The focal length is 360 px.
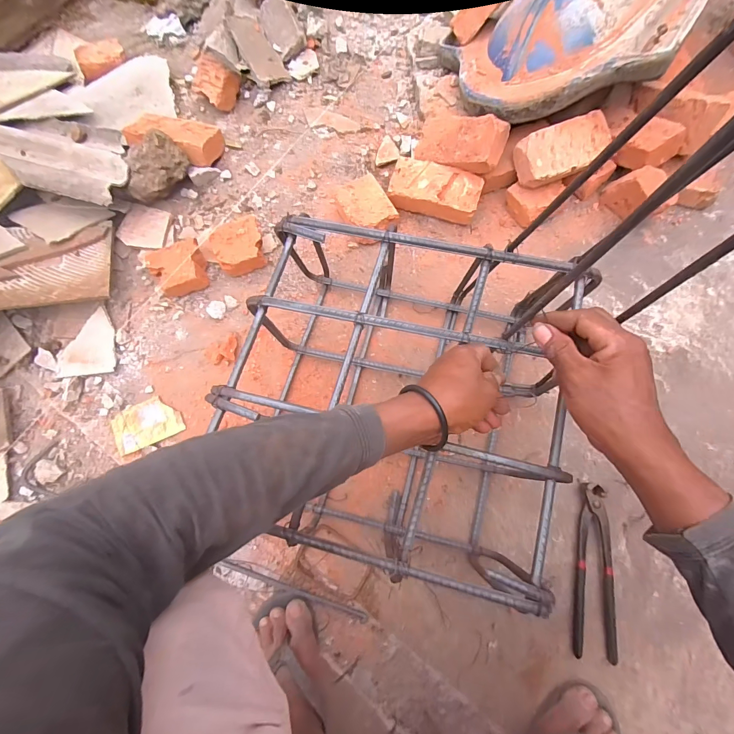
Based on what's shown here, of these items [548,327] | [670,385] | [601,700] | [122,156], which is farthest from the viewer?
[122,156]

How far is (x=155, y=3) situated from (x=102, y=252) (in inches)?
24.26

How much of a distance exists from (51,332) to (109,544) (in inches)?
24.71

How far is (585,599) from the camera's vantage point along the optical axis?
48.4 cm

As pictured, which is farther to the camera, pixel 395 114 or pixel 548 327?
pixel 395 114

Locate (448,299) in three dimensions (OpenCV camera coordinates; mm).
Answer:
(142, -117, 617)

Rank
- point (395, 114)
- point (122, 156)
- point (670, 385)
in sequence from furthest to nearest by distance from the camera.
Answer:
1. point (395, 114)
2. point (122, 156)
3. point (670, 385)

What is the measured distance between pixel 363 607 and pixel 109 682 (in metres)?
0.43

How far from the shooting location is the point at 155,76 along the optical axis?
73.5 cm

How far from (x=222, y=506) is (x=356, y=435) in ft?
0.32

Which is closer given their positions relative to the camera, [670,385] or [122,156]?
[670,385]

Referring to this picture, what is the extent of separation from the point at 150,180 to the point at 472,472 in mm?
730

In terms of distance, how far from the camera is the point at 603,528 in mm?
503

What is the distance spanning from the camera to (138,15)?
0.80 m

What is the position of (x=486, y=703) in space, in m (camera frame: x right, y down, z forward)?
(0.158, 0.444, 0.468)

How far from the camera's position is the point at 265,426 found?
0.835 ft

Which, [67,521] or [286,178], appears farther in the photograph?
[286,178]

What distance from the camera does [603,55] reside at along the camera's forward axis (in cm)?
53.1

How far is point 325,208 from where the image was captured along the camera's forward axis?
2.239 ft

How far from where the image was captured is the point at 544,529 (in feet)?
1.14

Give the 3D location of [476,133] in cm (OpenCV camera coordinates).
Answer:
(18.0, -38.1, 58.2)

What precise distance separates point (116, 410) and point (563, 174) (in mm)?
832

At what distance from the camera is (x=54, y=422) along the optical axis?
0.59 m
